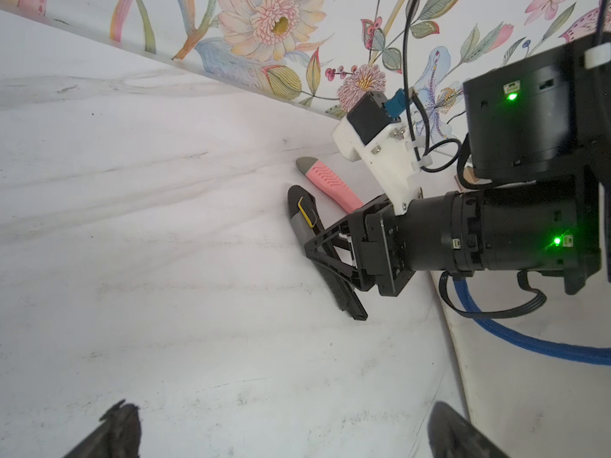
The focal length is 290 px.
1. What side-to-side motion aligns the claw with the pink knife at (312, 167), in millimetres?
right 32
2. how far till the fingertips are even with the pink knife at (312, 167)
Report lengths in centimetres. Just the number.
31.0
